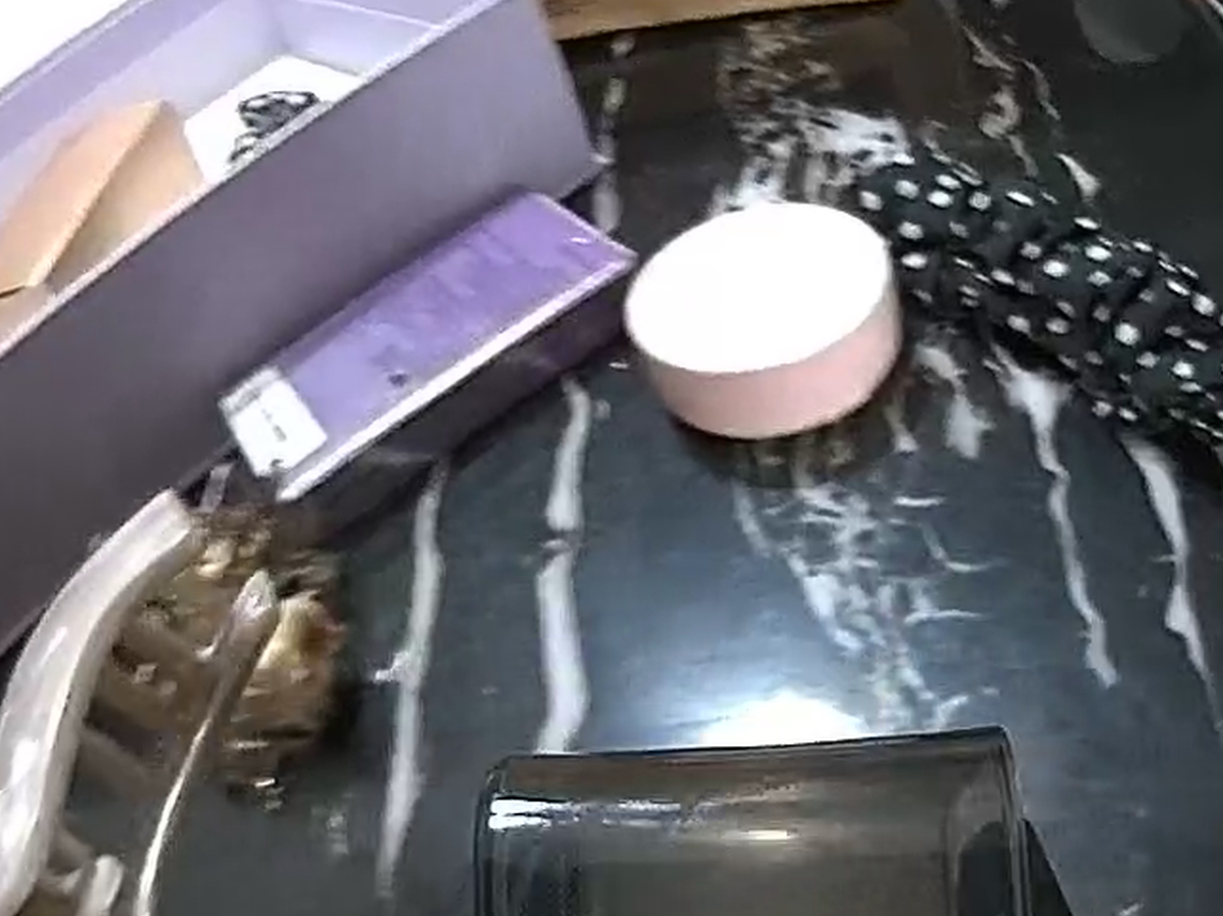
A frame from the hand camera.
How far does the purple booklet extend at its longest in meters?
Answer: Roughly 0.089 meters.
